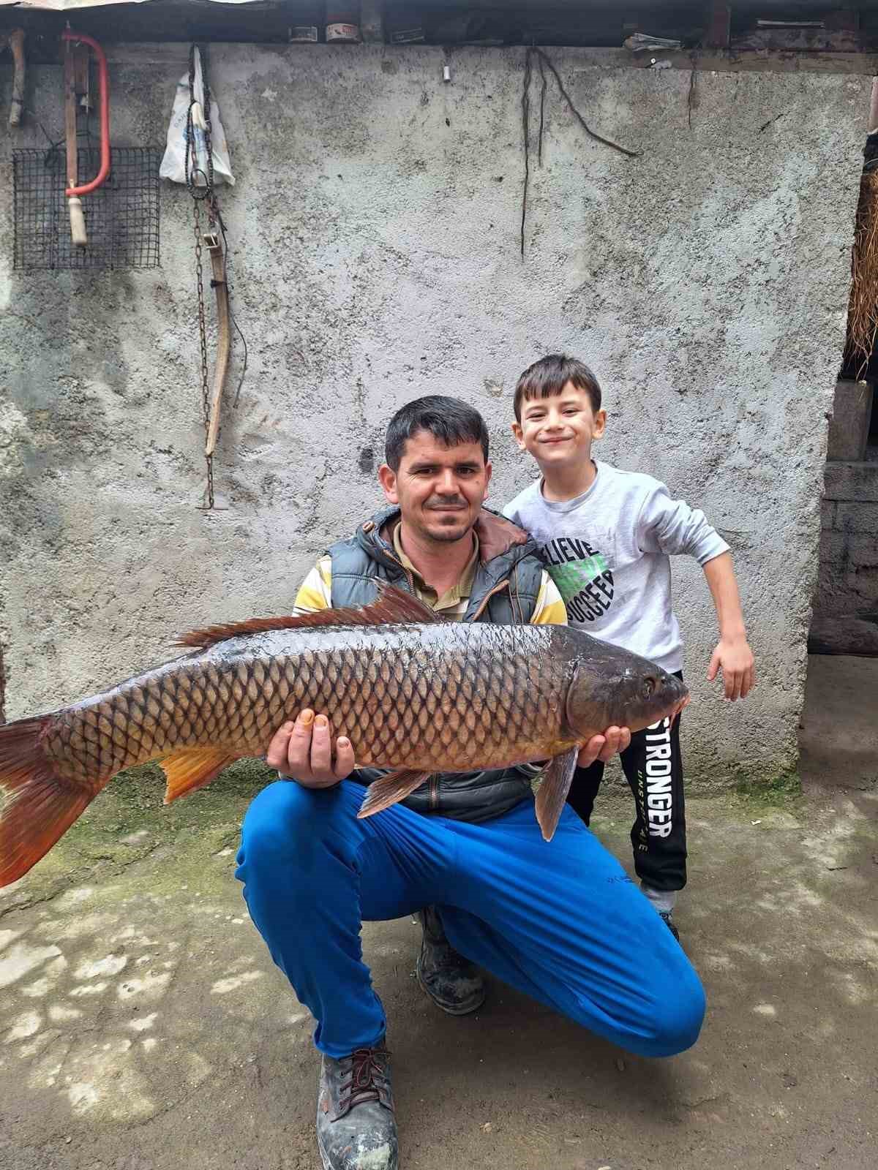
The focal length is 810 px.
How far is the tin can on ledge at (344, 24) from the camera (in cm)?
332.4
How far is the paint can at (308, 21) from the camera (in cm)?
335.5
